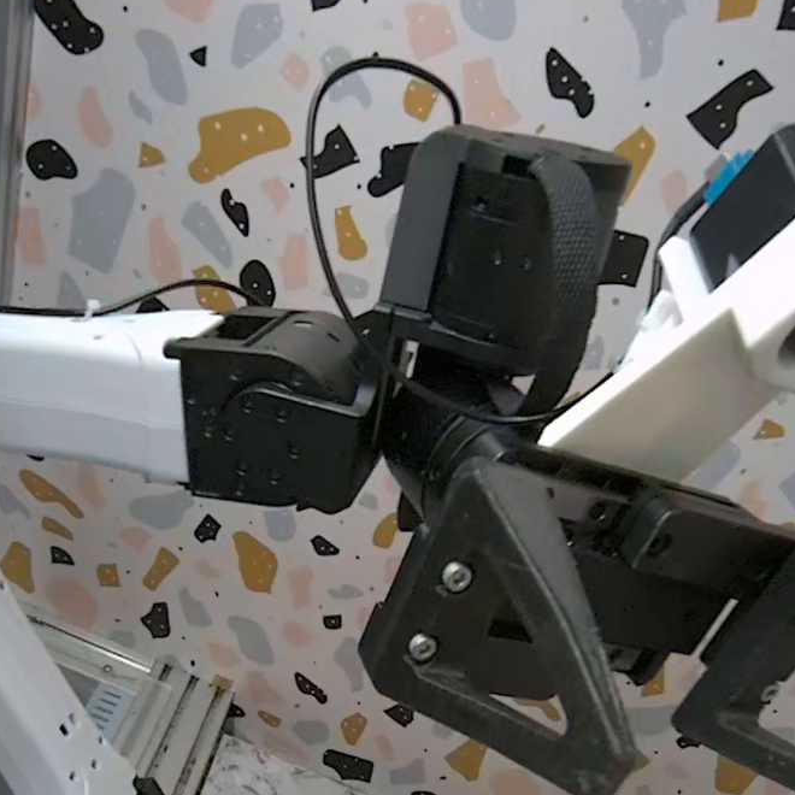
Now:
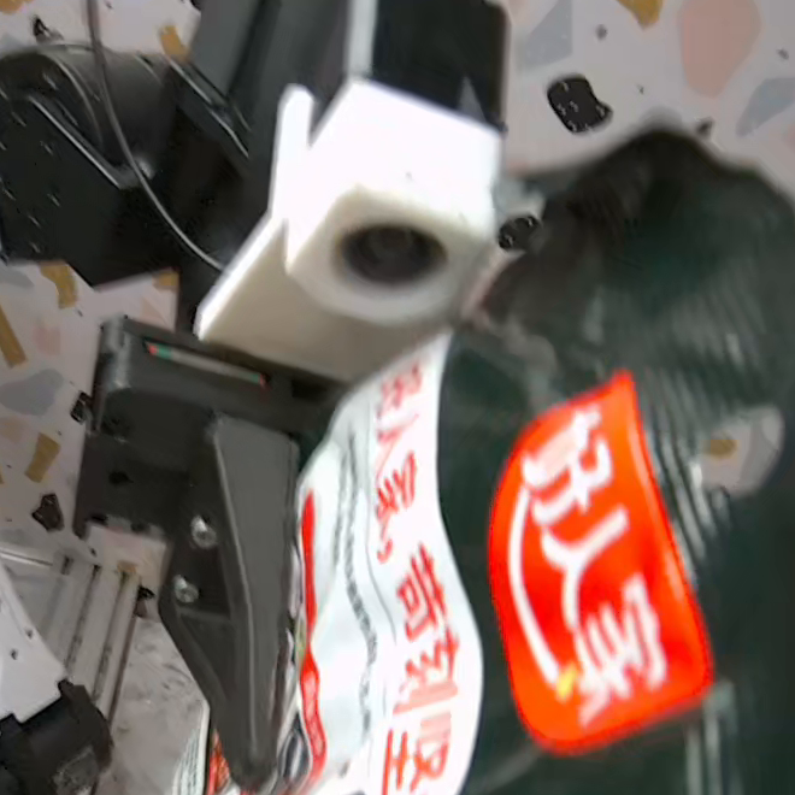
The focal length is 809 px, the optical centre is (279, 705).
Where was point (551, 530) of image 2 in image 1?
moved
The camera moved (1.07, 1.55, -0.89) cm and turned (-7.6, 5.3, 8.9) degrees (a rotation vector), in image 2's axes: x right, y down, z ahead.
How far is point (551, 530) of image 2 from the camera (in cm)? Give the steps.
Match in image 1: it moved, so can't triangulate
Estimated depth: about 9.4 cm
